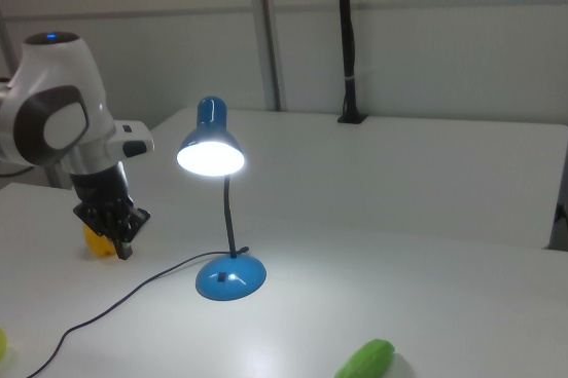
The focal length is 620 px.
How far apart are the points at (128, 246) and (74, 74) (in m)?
0.299
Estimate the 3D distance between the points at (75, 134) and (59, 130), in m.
0.026
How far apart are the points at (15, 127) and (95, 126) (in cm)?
12.8
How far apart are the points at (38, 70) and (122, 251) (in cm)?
32.8
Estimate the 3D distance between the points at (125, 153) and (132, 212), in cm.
9.6
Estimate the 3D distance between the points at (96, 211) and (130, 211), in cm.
5.4
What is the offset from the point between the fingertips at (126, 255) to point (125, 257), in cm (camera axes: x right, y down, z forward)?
0.1, 0.3, -1.2
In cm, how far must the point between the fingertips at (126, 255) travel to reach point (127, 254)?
1.7
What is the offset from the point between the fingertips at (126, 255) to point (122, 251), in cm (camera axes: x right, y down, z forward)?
0.0, -0.7, -2.0
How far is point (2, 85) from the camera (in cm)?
75.4
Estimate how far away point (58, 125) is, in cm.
74.8
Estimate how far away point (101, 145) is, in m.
0.845
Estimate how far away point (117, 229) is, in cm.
95.1
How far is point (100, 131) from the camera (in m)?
0.837
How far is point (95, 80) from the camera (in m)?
0.808
